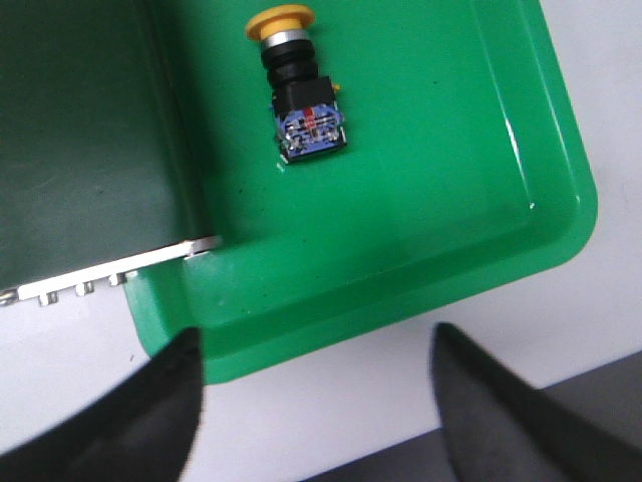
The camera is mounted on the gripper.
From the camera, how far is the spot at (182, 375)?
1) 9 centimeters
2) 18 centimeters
1
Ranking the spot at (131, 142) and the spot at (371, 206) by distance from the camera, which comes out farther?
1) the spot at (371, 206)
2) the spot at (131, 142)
1
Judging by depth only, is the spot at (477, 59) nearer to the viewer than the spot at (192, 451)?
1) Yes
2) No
2
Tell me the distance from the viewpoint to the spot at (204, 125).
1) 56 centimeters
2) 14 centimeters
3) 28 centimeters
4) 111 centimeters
3
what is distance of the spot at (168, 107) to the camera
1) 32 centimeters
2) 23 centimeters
2
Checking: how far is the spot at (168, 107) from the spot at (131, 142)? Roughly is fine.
3 centimeters
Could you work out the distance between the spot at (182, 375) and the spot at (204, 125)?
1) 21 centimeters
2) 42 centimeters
1
